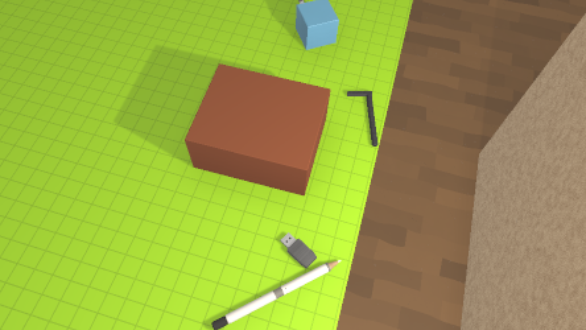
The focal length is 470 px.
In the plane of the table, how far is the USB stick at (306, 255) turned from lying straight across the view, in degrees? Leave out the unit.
44
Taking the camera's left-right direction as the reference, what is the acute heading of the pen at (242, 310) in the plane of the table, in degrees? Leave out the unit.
28
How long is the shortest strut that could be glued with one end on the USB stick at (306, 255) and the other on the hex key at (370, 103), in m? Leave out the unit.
0.145
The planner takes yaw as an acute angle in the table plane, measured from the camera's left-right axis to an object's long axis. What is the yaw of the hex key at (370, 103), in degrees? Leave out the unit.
89
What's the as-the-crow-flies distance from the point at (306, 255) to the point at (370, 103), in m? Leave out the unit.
0.210
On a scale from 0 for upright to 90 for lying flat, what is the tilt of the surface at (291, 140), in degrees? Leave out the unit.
90
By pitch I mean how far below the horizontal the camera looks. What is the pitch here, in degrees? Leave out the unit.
62
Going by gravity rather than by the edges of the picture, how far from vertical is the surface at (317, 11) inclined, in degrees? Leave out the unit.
90
